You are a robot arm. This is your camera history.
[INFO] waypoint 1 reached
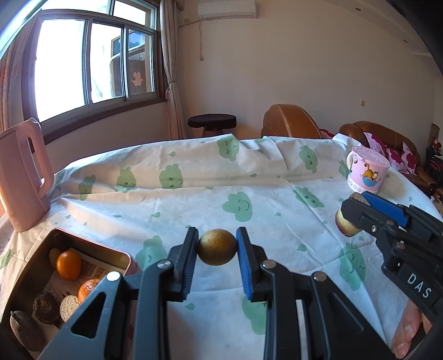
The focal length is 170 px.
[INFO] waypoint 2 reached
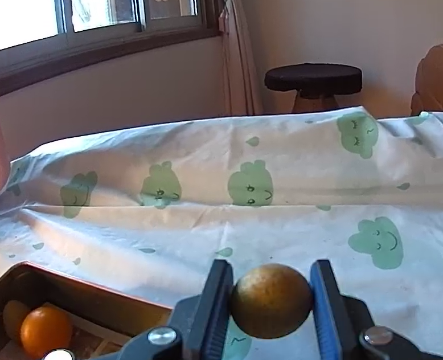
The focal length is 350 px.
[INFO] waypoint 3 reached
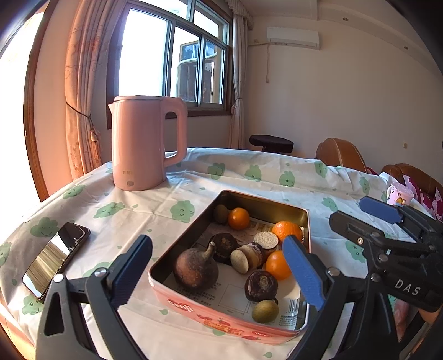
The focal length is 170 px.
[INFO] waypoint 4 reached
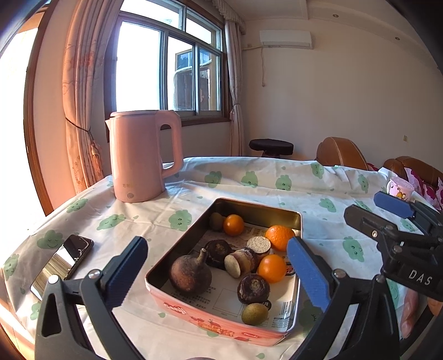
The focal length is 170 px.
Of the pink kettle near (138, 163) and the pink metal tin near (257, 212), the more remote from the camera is the pink kettle.
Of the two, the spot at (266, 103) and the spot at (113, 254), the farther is the spot at (266, 103).
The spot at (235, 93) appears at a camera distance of 207.1 centimetres.
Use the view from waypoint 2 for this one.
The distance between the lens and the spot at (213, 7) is 212.3 centimetres.
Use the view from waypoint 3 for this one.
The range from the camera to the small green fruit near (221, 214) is 26.4 centimetres.
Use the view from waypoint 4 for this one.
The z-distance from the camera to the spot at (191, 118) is 161.1 centimetres.
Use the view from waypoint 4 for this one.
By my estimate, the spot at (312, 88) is 182.0 centimetres from the camera.
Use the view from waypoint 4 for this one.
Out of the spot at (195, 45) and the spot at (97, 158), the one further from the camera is the spot at (195, 45).
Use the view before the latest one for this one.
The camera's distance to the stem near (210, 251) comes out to 15.8 centimetres.
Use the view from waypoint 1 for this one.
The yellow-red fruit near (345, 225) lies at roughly 11.2 centimetres from the camera.
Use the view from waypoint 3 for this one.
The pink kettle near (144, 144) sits 33.3 centimetres from the camera.
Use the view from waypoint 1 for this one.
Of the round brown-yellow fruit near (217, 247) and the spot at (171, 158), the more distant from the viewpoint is the spot at (171, 158).
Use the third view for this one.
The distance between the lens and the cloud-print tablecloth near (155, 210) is 29.1 centimetres.
